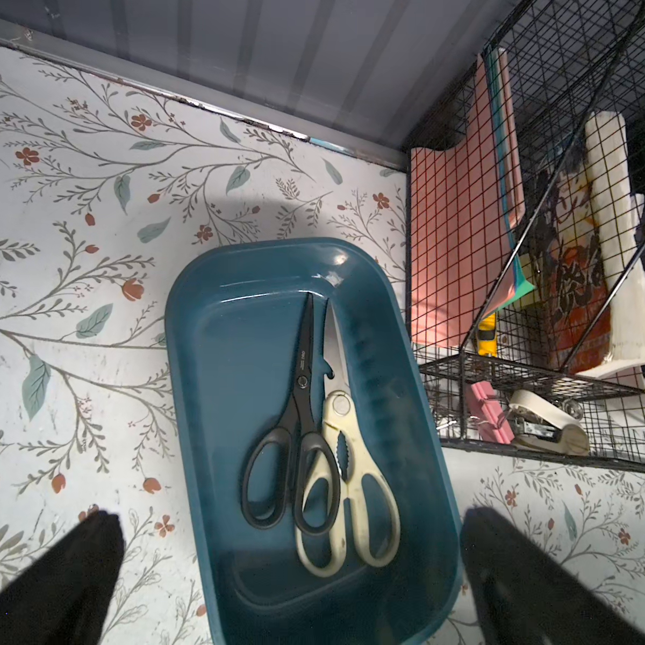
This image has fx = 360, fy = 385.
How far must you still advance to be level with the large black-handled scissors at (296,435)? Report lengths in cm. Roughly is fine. 15 centimetres.
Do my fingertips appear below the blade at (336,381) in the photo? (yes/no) Yes.
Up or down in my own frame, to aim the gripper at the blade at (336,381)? It's down in the gripper's frame.
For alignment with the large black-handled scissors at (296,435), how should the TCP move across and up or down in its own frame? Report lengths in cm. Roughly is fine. Right 1 centimetre / down 11 centimetres.
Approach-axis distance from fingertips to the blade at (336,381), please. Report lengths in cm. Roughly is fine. 18 centimetres.
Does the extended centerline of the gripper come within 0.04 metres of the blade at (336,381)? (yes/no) No.
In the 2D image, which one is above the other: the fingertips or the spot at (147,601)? In the 2D image, the fingertips are above the spot at (147,601).
